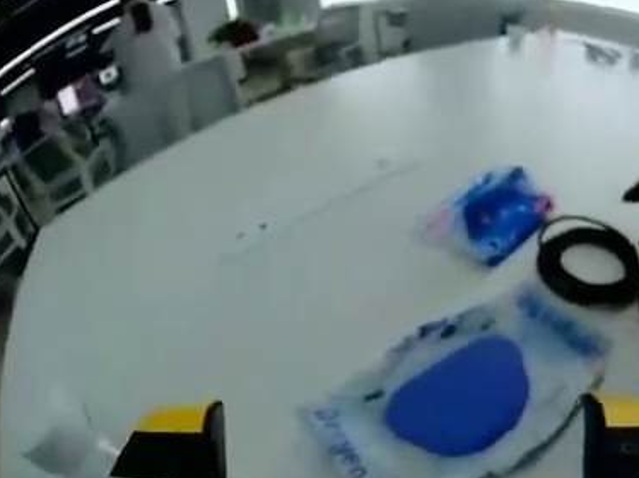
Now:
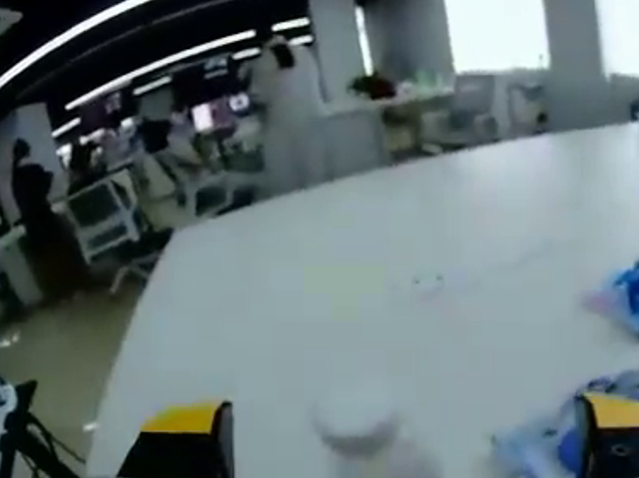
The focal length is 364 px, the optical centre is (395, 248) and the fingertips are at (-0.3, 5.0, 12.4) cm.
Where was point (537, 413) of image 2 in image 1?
[359, 371]
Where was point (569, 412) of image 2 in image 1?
[399, 365]
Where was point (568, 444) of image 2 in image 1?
[399, 409]
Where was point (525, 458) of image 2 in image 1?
[342, 431]
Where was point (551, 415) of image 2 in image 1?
[374, 371]
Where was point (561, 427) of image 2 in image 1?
[387, 386]
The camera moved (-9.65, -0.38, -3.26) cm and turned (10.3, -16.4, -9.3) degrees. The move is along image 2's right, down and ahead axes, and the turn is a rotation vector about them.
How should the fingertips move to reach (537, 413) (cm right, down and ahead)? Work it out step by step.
Same point in image 1: (359, 371)
Lens distortion: too large to triangulate
Depth: about 27.7 cm
Right of the camera: about 12.4 cm
Down from the camera: about 14.4 cm
Offset = (right, down, depth) - fingertips = (12.4, 14.4, 27.7) - (-0.3, 5.0, 12.4) = (12.7, 9.4, 15.3) cm
Between the fingers? no
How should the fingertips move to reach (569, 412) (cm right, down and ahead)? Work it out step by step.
Same point in image 1: (399, 365)
Lens distortion: too large to triangulate
Depth: about 26.4 cm
Right of the camera: about 15.0 cm
Down from the camera: about 14.1 cm
Offset = (right, down, depth) - fingertips = (15.0, 14.1, 26.4) - (-0.3, 5.0, 12.4) = (15.3, 9.1, 14.0) cm
Between the fingers? no
